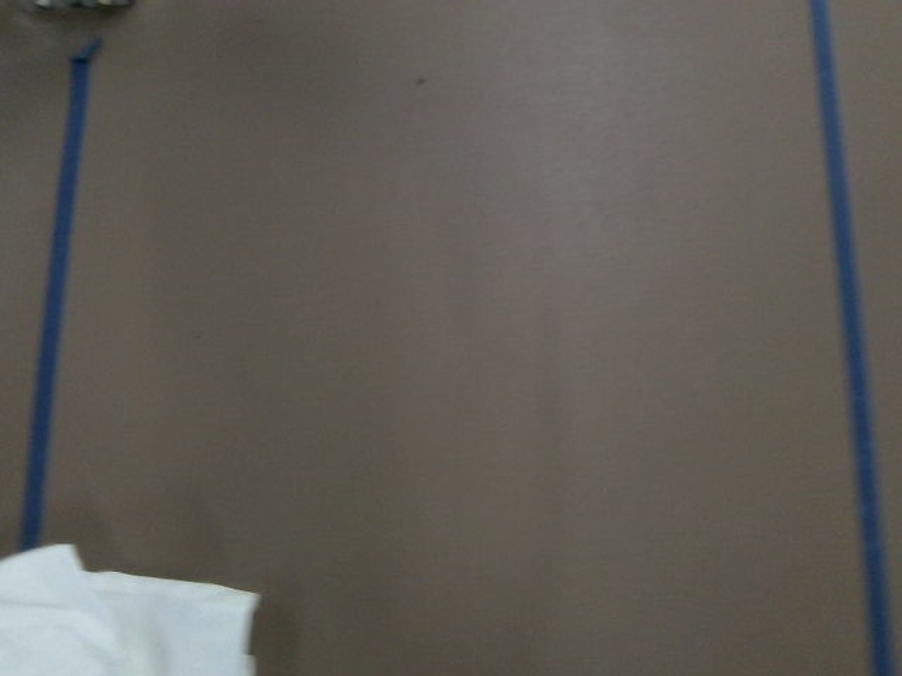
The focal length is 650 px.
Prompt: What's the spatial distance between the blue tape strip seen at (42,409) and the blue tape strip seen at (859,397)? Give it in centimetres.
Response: About 39.9 centimetres apart.

